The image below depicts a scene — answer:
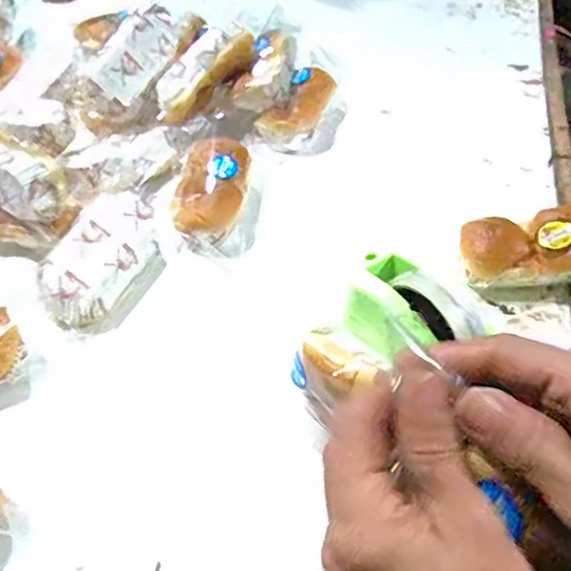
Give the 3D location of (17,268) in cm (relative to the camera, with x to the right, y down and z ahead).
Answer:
(-28.5, -1.8, 64.3)

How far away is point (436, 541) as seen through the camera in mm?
198

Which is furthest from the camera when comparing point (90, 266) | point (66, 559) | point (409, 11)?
point (409, 11)

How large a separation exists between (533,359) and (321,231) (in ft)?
1.475

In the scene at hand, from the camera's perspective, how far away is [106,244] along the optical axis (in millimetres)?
586

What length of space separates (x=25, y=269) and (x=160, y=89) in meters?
0.275

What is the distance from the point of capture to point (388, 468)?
0.695ft

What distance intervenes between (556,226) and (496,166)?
189 millimetres

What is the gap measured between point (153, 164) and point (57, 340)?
0.804ft

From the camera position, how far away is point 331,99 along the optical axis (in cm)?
81.7

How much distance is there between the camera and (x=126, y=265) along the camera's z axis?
23.29 inches

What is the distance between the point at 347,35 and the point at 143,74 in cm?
35.2

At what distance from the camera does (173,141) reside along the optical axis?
73.6 cm

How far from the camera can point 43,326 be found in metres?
0.579

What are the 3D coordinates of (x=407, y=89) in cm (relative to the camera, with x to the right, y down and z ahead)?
(17.3, -27.8, 85.8)

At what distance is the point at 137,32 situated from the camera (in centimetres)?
73.4

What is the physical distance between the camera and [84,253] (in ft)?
1.886

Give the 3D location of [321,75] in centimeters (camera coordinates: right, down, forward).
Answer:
(4.9, -28.5, 82.1)

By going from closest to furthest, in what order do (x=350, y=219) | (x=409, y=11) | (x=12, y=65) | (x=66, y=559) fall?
(x=66, y=559), (x=350, y=219), (x=12, y=65), (x=409, y=11)

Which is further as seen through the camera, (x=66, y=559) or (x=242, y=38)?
(x=242, y=38)

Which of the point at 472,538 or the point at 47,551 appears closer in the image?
the point at 472,538

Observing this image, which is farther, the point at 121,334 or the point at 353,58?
the point at 353,58

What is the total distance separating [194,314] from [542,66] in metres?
0.643
